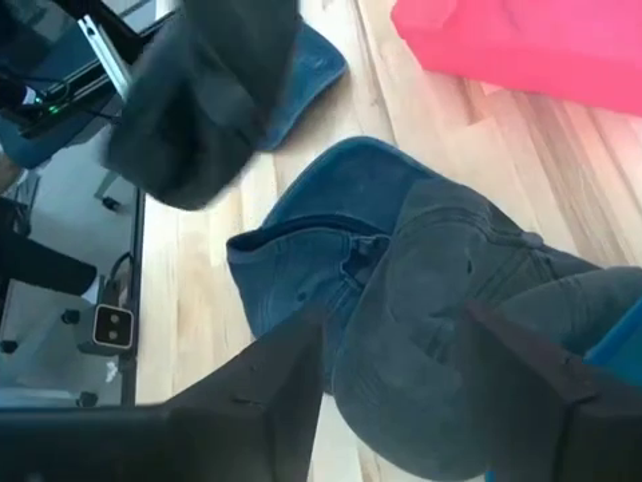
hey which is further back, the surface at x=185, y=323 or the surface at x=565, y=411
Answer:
the surface at x=185, y=323
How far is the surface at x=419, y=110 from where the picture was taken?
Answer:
17.0 inches
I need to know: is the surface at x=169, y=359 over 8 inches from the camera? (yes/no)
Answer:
yes
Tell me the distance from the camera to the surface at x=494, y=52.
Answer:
14.3 inches
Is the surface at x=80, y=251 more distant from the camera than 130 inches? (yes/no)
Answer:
no
